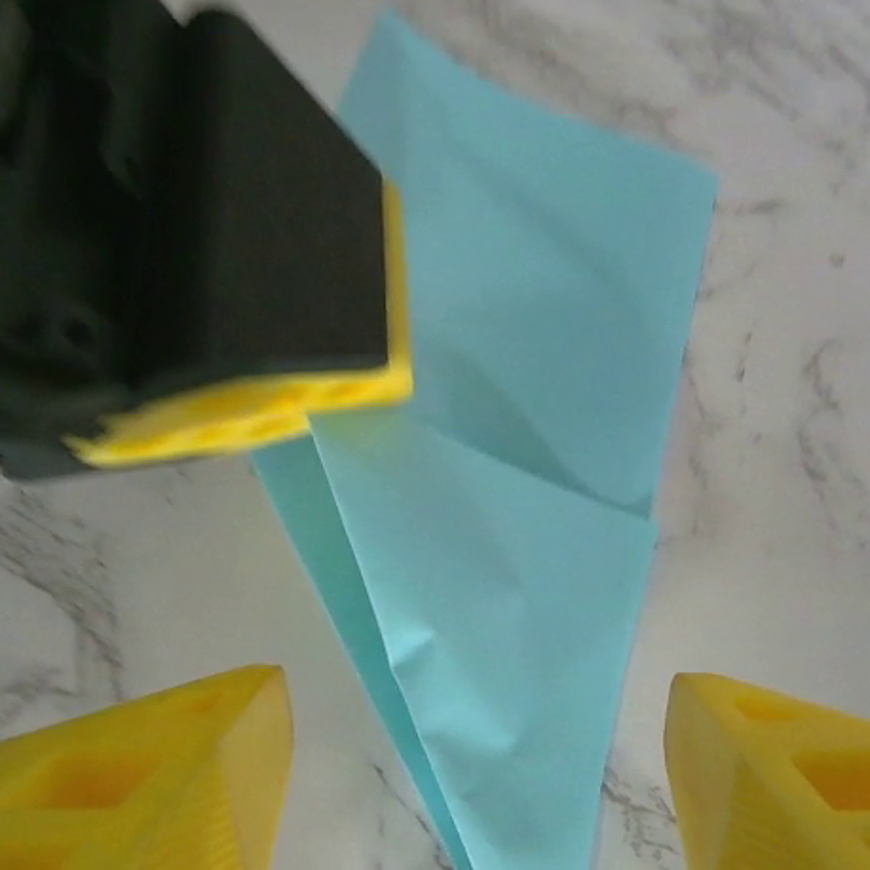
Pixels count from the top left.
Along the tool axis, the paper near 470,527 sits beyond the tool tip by 67 mm.
